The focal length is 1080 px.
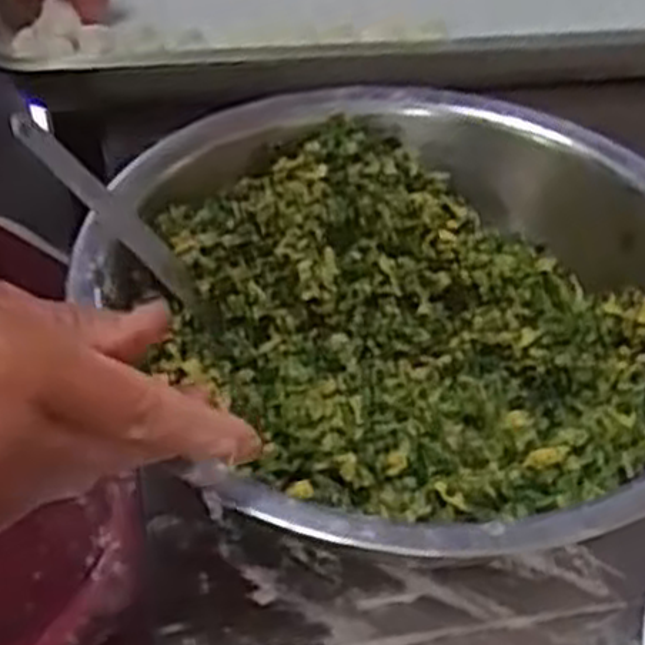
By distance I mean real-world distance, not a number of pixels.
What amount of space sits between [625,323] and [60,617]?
0.32m

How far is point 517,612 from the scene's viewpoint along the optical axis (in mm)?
433

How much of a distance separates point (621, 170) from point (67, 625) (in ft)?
1.18

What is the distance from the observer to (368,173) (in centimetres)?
53.9

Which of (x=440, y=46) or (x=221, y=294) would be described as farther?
(x=440, y=46)

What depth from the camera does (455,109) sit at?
0.55 meters

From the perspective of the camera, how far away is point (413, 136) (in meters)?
0.55

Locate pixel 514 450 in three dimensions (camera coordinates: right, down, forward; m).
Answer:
(0.080, 0.053, 0.443)

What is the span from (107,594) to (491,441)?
0.747 feet

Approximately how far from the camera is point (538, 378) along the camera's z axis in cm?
49.8

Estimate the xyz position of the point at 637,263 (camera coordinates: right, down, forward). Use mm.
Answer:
(152, -28, 520)

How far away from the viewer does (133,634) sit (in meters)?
0.56

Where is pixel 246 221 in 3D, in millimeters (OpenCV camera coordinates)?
(-34, -44, 493)

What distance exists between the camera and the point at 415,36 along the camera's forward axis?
66.1cm

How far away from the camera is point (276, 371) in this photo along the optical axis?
476 mm

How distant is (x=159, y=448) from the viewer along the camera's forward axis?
1.111ft

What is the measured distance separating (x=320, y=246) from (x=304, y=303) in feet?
0.10

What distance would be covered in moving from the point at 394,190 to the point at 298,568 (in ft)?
0.64

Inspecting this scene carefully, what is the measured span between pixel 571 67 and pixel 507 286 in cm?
23.7
